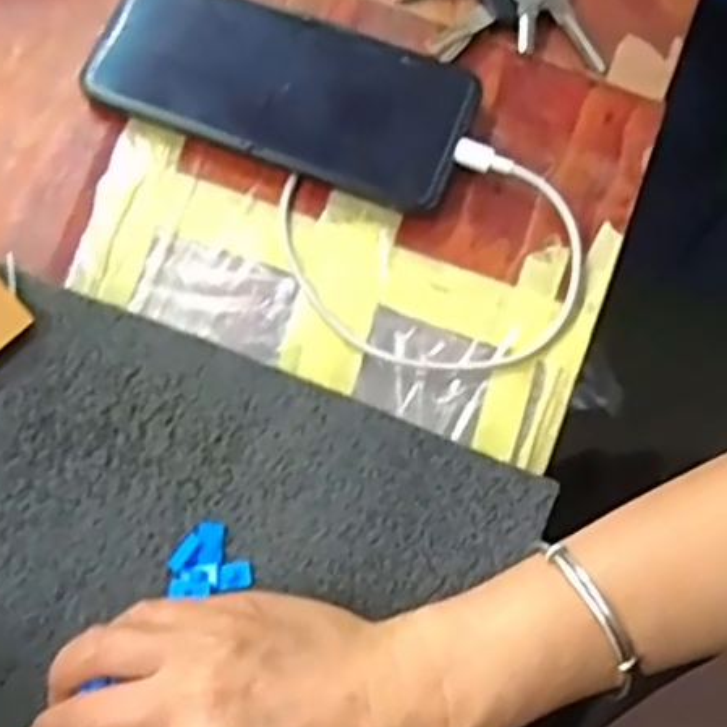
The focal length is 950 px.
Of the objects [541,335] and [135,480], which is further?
[541,335]

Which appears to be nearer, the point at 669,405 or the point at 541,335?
the point at 541,335

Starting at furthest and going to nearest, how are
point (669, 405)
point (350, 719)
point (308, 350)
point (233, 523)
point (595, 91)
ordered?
point (669, 405) → point (595, 91) → point (308, 350) → point (233, 523) → point (350, 719)

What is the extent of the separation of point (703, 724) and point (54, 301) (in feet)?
0.957

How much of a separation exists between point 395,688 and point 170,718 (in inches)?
2.95

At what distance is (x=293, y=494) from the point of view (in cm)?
37.2

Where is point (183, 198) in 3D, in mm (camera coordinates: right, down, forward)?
(-82, -75, 441)

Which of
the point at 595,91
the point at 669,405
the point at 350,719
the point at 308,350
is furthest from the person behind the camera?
the point at 669,405

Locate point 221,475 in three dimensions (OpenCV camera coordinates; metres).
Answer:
(-0.057, 0.045, 0.375)

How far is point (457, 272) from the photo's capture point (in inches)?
17.02

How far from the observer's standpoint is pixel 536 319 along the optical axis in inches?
16.69

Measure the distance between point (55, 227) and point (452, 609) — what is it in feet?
0.827

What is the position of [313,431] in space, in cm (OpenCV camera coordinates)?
(-2.0, 2.7, 37.8)

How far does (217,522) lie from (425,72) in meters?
0.229

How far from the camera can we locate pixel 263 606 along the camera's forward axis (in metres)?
0.333

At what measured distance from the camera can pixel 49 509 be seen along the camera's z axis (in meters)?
0.375

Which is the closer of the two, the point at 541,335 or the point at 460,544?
the point at 460,544

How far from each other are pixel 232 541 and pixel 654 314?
0.953 meters

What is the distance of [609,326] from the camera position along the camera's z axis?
124.6 cm

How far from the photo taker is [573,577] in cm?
33.2

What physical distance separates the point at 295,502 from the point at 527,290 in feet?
0.480

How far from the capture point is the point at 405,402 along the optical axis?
0.409m

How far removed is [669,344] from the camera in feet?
4.042
